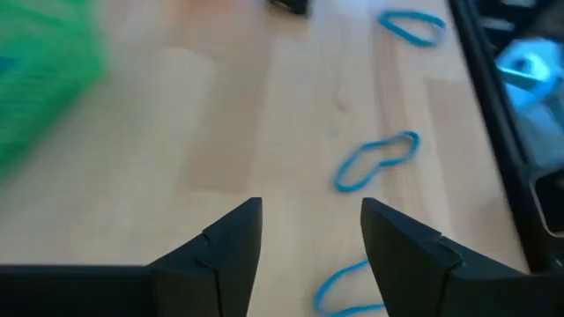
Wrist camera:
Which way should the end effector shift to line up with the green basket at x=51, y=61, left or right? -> left
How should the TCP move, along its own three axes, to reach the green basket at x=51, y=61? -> 0.154 meters left, then 0.054 meters up, then 0.088 meters forward
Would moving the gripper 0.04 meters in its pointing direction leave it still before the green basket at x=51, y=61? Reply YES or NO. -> YES
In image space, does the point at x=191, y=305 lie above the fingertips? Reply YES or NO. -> NO
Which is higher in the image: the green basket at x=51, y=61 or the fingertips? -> the green basket at x=51, y=61
